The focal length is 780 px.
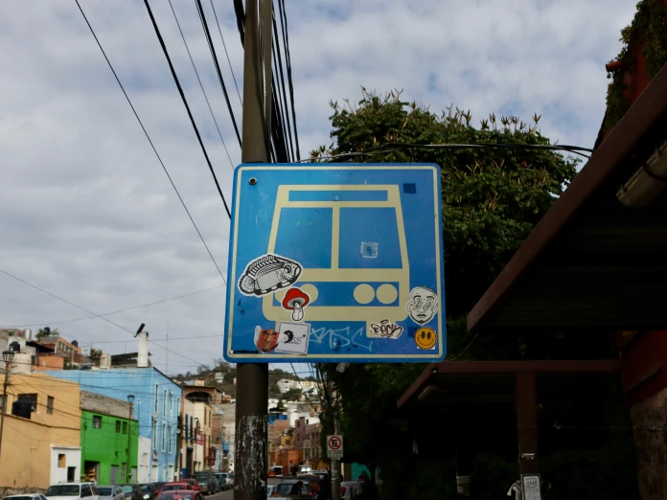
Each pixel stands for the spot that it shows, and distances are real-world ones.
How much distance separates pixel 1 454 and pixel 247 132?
119 ft

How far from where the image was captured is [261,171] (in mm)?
4896

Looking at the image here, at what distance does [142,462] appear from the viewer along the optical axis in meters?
60.1

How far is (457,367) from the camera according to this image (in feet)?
34.1

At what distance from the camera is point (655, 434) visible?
10.4 m

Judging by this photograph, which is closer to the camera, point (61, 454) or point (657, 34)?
point (657, 34)

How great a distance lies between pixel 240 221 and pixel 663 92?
8.28 ft

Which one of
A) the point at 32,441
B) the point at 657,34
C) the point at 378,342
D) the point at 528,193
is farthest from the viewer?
the point at 32,441

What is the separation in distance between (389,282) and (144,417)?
60.3 m

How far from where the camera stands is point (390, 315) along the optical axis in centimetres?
444

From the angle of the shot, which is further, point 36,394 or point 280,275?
point 36,394

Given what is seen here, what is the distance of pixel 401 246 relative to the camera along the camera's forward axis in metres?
4.60

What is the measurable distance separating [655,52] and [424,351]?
746cm

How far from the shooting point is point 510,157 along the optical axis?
2038cm

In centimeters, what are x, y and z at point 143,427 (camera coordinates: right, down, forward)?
(-1485, 1388, 6089)

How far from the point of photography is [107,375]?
61.2 m

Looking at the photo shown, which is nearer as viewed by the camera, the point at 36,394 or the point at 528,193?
the point at 528,193

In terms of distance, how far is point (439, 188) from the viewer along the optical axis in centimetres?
474

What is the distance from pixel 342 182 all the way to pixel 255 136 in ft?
2.67

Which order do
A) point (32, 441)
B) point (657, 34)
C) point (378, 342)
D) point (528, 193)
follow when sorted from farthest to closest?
point (32, 441) → point (528, 193) → point (657, 34) → point (378, 342)

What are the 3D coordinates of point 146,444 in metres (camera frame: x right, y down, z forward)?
(-14.66, 15.26, 61.01)

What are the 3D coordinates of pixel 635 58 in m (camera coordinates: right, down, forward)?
(4.33, -2.74, 11.15)

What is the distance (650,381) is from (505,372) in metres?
1.92
